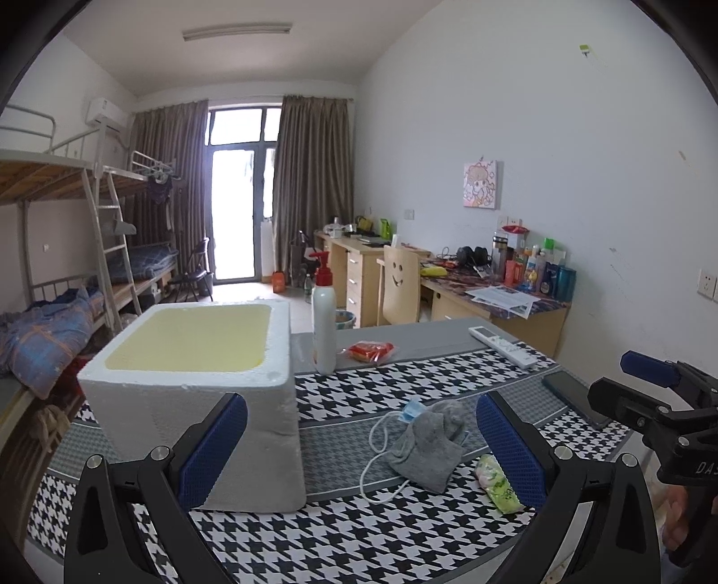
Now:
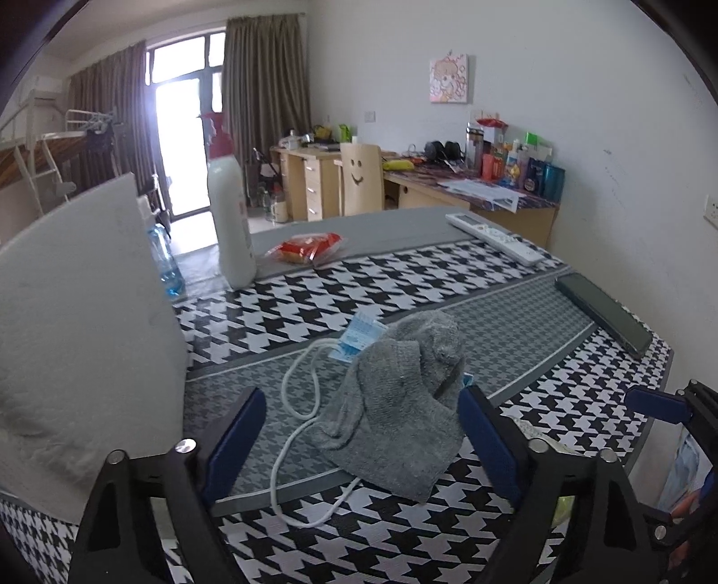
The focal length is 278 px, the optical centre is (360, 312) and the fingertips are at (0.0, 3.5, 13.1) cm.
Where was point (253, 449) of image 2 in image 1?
[348, 466]
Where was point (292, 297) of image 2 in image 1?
[363, 385]
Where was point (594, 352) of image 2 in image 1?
[561, 426]
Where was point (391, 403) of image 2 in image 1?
[428, 440]
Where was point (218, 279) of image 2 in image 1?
[305, 365]
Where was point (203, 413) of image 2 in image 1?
[313, 447]
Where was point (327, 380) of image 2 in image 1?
[390, 435]
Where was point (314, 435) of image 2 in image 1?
[388, 457]
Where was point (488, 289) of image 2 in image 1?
[491, 386]
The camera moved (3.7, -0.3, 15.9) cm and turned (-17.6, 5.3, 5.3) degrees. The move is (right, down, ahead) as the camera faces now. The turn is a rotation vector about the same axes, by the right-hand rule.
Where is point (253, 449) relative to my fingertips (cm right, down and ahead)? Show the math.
Match in image 1: (348, 466)
Lens distortion: too large to triangulate
Estimated depth ≈ 14.6 cm
Right of the camera ≈ -6.6 cm
Down from the camera ≈ 8.3 cm
Offset = (right, down, depth) - fingertips = (-6.6, 8.3, 14.6) - (0.0, 3.5, 13.1) = (-6.6, 4.8, 1.5) cm
Between the fingers? no
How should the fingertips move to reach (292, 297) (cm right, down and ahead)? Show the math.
Match in image 1: (363, 385)
Lens distortion: small
With the camera's turn undone = (363, 385) rotated by (17.6, -5.3, -5.3) degrees = (340, 299)
Parallax in x = 340 - 292 = 48 px
Pixels from centre = 340 - 360 = -20 px
Depth = (focal length * move right - pixels from centre * move ahead) / parallax = (278 * 3.7 - (-20) * 15.9) / 48 = (1028.6 - (-318)) / 48 = 1346.6 / 48 = 28.1 cm
Right of the camera ≈ -7.1 cm
Down from the camera ≈ -1.6 cm
Offset = (right, down, depth) - fingertips = (-7.1, -1.6, 28.1) - (0.0, 3.5, 13.1) = (-7.1, -5.1, 15.0) cm
Between the fingers? no
